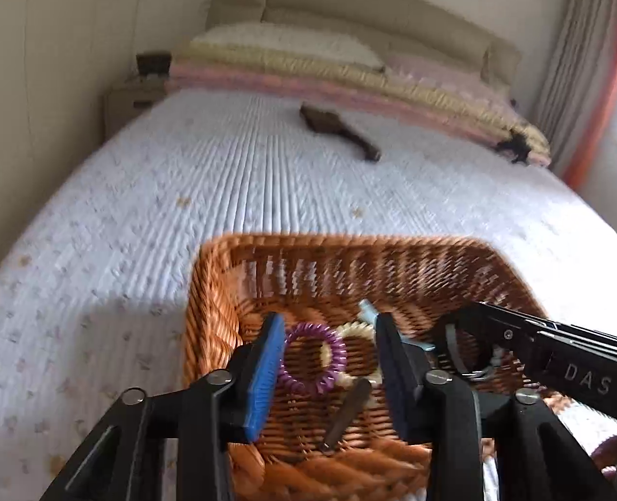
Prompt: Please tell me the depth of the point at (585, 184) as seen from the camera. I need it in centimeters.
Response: 128.9 centimeters.

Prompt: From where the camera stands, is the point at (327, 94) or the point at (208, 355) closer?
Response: The point at (208, 355).

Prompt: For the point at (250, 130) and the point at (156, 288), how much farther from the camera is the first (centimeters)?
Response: 33.8 centimeters.

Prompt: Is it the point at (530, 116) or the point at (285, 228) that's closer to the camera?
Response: The point at (285, 228).

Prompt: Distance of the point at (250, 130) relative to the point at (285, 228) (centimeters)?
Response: 33.8 centimeters.

